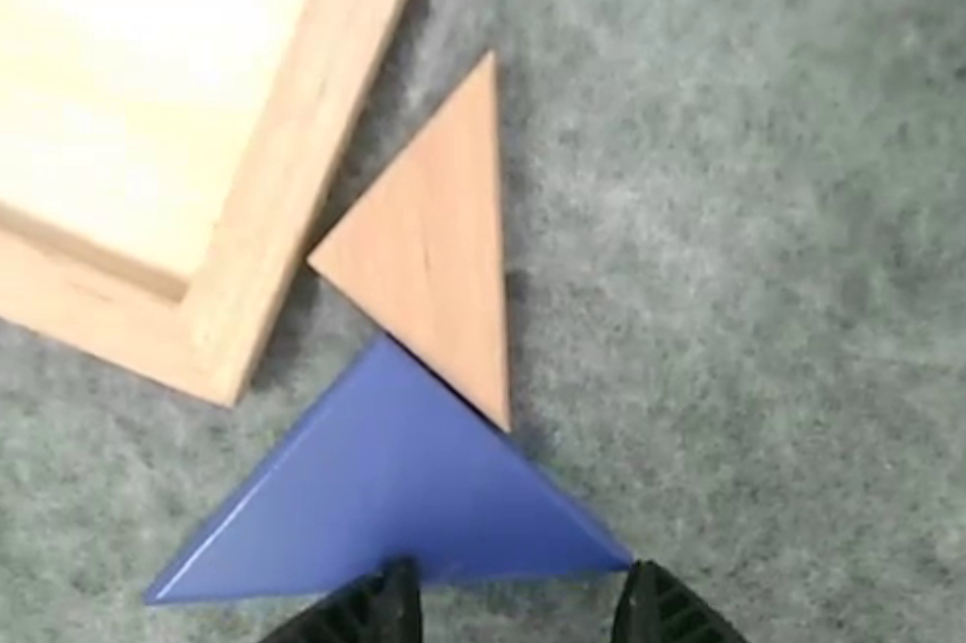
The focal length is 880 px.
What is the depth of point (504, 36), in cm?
11.9
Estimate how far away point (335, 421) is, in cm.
11.2
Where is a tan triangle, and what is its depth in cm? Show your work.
Location: (435, 252)
Edges: (313, 249), (500, 241)
Size in the image = √((500 − 313)² + (249 − 241)²) = 187 px
True size ≈ 2.3 cm
Depth = focal length × true size / size in the image = 880 × 2.3 / 187 = 10.8 cm
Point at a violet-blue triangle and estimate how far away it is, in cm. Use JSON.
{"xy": [396, 496], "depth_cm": 11.5}
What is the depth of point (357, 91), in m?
0.11
